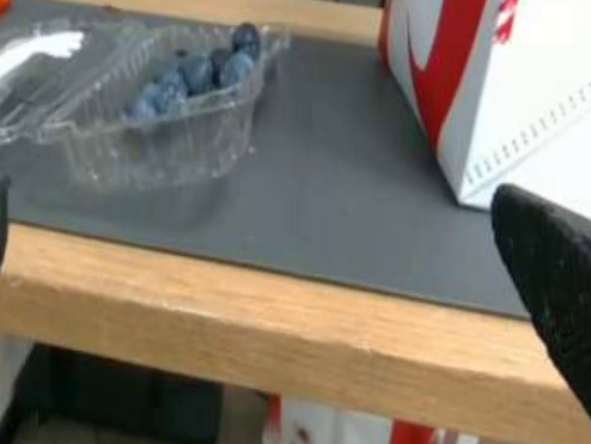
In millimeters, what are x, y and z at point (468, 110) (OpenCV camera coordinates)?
(88, -44, 316)

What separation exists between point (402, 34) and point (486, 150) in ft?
0.479

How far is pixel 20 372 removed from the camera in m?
1.168

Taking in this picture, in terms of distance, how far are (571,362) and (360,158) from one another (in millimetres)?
253

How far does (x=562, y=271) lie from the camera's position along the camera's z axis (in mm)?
108

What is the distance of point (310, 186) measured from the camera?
1.031 ft

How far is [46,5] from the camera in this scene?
1.840 ft

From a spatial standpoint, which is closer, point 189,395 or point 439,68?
point 439,68

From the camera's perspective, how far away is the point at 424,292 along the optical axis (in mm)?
250

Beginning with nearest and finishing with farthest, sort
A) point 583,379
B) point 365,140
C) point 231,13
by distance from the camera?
point 583,379 → point 365,140 → point 231,13

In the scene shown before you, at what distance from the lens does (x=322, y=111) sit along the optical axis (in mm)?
417

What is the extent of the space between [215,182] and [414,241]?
9.9 cm

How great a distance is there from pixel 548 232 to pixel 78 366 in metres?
1.251

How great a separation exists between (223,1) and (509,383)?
23.20 inches

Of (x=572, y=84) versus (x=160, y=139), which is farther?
(x=572, y=84)

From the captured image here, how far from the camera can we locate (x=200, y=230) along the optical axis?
10.16 inches

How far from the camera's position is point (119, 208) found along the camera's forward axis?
10.25 inches

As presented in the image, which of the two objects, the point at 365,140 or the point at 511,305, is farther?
the point at 365,140

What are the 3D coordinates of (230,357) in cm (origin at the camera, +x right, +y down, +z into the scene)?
(-2.5, 3.8, 21.9)

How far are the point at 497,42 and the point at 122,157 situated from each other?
0.185 metres

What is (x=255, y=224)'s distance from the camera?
271 mm

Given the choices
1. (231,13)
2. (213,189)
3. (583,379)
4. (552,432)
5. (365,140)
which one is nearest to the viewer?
(583,379)

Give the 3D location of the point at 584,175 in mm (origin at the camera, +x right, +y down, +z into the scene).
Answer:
(143, -19, 318)
